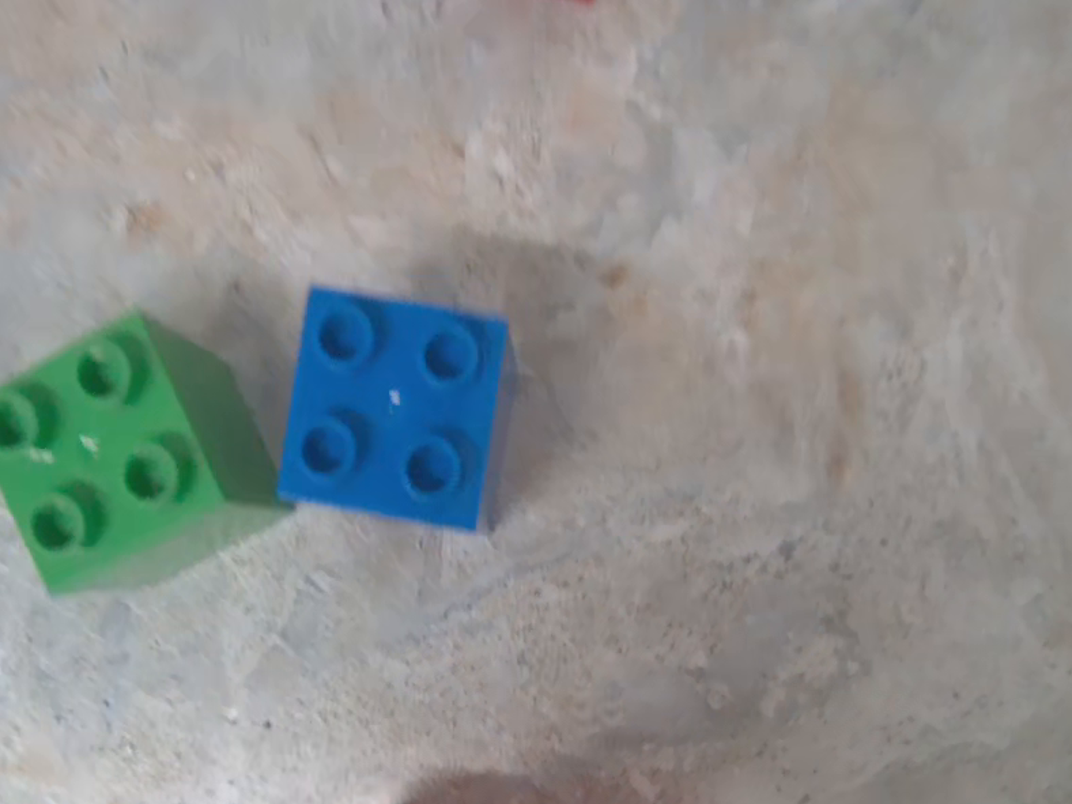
[request] Which side should I shove the small green studded plastic brick at [125, 449] from, left or right, so it slides out of the frame across the closer side edge?
[reply] Right.
[request] If the small green studded plastic brick at [125, 449] were shoved to the left across the picture, would it head toward the edge or the middle?
[reply] The edge.
